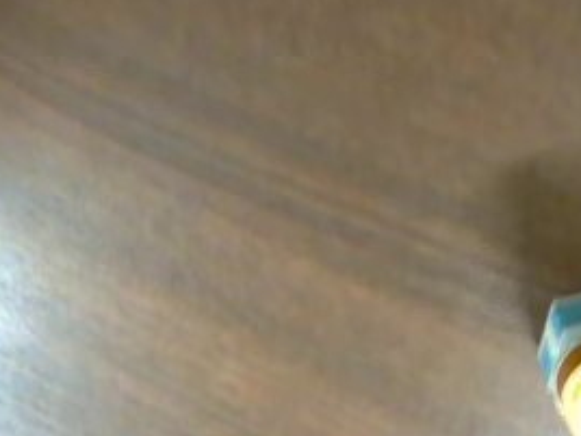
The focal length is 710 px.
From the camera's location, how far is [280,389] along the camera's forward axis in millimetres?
304

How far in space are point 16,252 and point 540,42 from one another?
0.778ft

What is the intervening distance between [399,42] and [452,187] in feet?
0.190

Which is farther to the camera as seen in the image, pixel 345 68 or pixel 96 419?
pixel 96 419

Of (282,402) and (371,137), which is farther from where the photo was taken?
(282,402)

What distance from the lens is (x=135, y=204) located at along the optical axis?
298 mm

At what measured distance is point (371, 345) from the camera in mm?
291

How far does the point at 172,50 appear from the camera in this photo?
0.279 metres

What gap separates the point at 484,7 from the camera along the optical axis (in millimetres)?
250

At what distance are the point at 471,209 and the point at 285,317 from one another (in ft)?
0.288

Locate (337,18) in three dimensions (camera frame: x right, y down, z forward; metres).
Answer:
(0.017, -0.075, 0.262)

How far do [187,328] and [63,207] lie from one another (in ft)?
0.249

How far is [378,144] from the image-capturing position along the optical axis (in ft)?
0.887

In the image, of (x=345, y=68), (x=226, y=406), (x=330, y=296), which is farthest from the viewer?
(x=226, y=406)

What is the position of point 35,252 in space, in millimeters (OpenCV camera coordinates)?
(-115, 15, 314)

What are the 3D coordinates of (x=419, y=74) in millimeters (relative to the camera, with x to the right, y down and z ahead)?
(47, -53, 261)

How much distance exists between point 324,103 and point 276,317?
92 millimetres

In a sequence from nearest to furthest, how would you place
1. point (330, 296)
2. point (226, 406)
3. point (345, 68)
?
point (345, 68) < point (330, 296) < point (226, 406)

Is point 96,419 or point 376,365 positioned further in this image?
point 96,419

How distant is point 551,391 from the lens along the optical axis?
0.266 m

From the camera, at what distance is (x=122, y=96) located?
0.288 meters

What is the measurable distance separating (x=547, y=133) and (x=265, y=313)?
13.1cm

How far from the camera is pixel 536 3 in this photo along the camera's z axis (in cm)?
24.6
